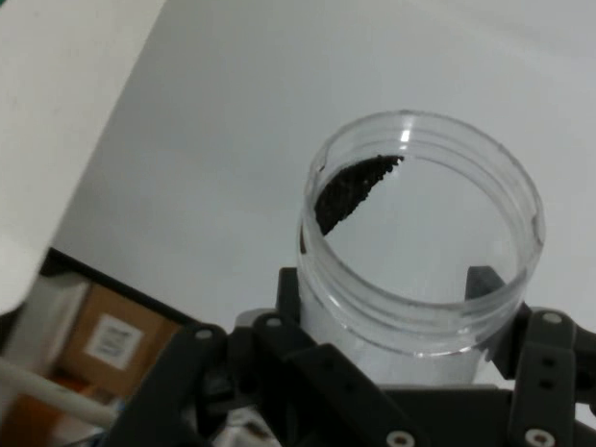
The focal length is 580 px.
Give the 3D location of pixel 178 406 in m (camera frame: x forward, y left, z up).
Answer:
(0.112, 0.023, -0.035)

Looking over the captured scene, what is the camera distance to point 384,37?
101.3 cm

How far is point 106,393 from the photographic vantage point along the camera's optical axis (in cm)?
138.0

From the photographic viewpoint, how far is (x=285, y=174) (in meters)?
1.09

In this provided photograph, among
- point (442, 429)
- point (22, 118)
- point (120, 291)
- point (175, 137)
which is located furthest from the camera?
point (175, 137)

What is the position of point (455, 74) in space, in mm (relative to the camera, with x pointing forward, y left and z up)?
(1018, -273, 259)

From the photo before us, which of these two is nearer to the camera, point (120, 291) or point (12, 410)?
point (120, 291)

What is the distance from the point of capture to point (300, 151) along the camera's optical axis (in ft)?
3.52

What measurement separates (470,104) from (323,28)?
0.949 feet

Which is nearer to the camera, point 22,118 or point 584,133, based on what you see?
point 22,118

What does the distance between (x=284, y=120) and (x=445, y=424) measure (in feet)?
3.23

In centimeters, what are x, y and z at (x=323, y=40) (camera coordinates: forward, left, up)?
(102.2, -4.4, 32.0)

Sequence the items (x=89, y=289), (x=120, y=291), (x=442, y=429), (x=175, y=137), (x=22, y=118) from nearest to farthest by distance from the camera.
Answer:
(x=442, y=429)
(x=22, y=118)
(x=120, y=291)
(x=175, y=137)
(x=89, y=289)

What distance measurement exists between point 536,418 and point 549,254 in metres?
1.06

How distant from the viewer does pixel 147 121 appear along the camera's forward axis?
1.09 metres

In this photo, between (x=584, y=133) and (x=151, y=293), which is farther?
(x=151, y=293)

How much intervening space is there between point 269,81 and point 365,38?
0.18 metres

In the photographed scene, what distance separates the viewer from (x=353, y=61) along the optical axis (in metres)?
1.03

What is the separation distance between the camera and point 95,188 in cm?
113.1

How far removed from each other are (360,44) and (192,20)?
0.30 m

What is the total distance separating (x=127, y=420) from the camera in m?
0.11

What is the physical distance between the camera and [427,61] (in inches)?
40.02

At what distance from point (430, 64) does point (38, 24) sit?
2.223 ft
